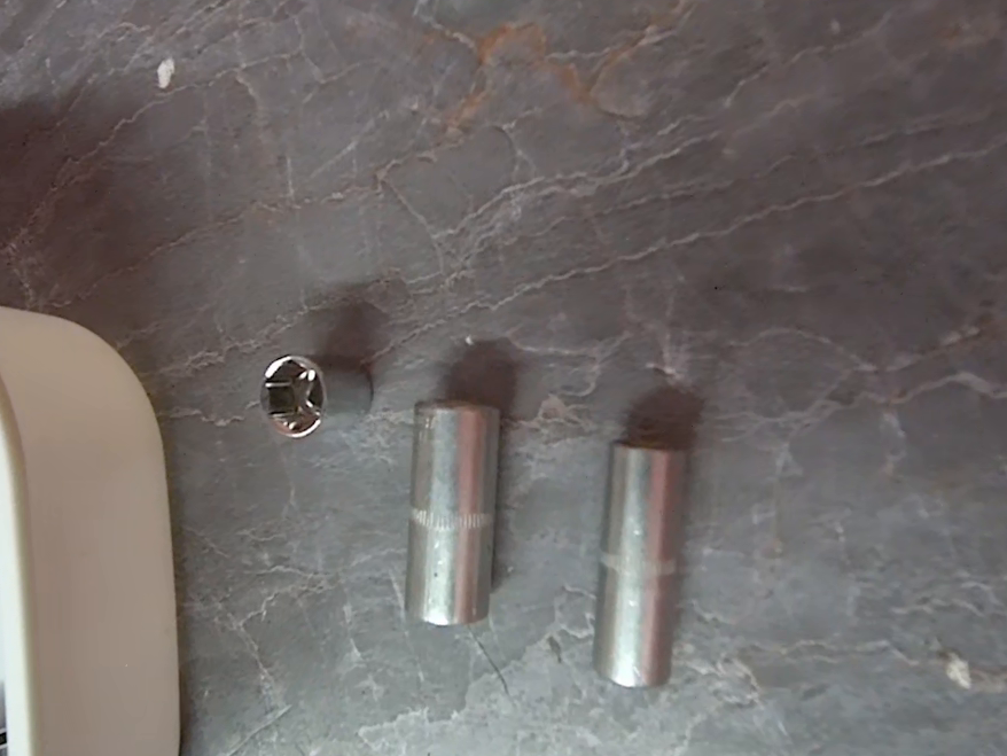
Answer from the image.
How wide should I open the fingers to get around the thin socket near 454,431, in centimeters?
2
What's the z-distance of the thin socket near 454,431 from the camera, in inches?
7
